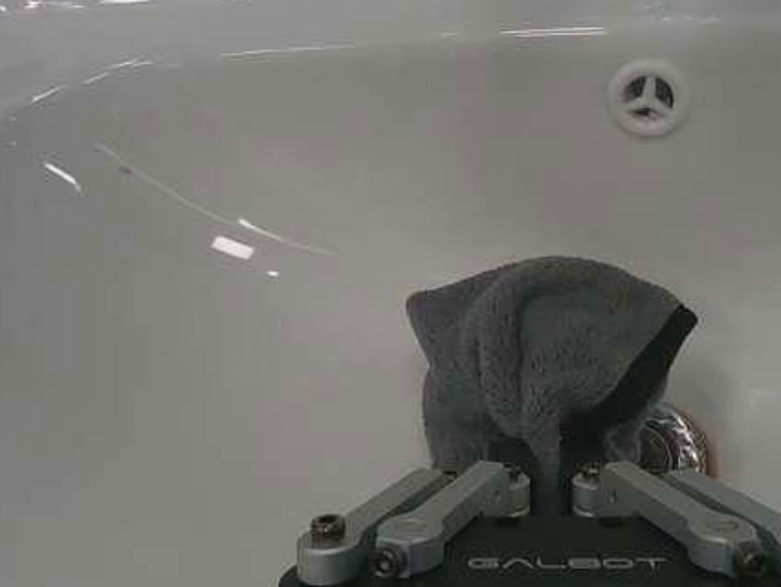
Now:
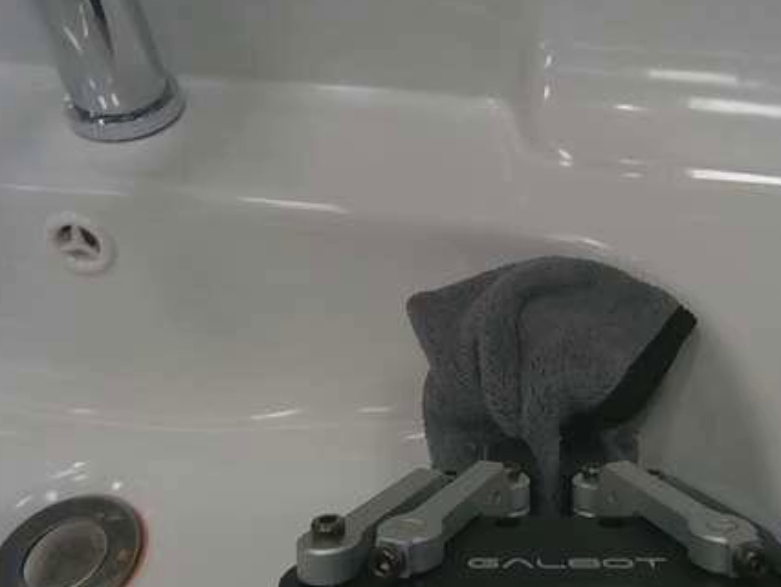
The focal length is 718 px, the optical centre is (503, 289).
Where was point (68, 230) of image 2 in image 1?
[641, 83]
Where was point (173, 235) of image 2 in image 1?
[768, 81]
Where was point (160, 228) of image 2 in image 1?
[753, 72]
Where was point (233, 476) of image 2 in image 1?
out of view
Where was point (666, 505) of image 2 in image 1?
on the gripper
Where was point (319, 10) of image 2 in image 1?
out of view
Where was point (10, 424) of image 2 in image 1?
hidden
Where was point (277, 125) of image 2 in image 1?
out of view
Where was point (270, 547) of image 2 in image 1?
out of view
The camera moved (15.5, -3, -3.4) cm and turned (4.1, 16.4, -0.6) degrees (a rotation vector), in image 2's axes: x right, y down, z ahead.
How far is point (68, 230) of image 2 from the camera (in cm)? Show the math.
Same point in image 1: (641, 83)
Lens distortion: small
With the camera's turn undone = (641, 83) rotated by (-4.1, -16.4, 0.6) degrees = (435, 141)
Parallax in x = 435 - 68 = 367 px
Pixels from centre = 435 - 503 = -68 px
Depth = (focal length * move right - pixels from centre * move ahead) / parallax = (718 * 15.5 - (-68) * (-3.4)) / 367 = (11129 - 231.2) / 367 = 10897.8 / 367 = 29.7 cm
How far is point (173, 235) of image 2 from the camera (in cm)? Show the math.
Same point in image 1: (768, 81)
Lens distortion: small
With the camera's turn undone = (768, 81) rotated by (-4.1, -16.4, 0.6) degrees = (551, 148)
Parallax in x = 551 - 173 = 378 px
Pixels from centre = 551 - 503 = 48 px
Depth = (focal length * move right - pixels from centre * move ahead) / parallax = (718 * 15.5 - 48 * (-3.4)) / 378 = (11129 - (-163.2)) / 378 = 11292.2 / 378 = 29.9 cm
